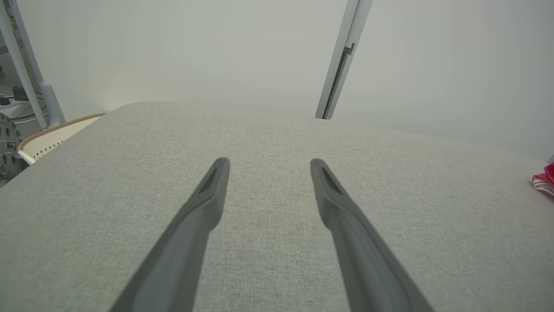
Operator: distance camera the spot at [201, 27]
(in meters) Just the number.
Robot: 0.637
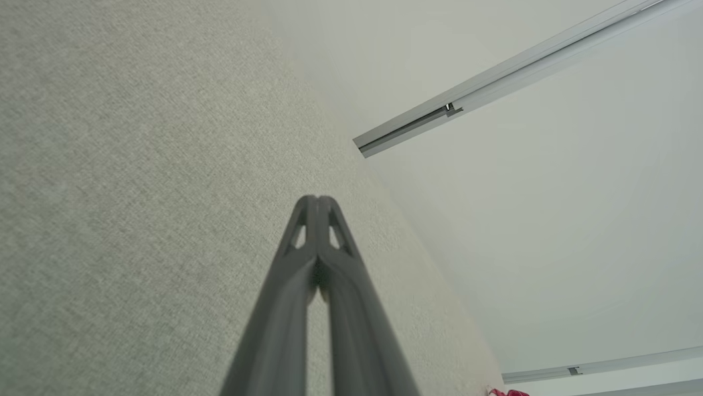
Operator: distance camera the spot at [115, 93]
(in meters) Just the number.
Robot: 0.172
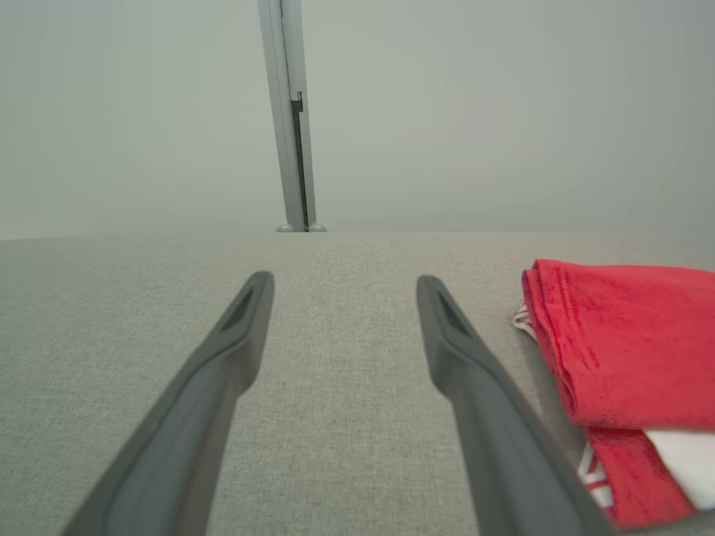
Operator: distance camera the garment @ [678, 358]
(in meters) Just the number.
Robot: 0.202
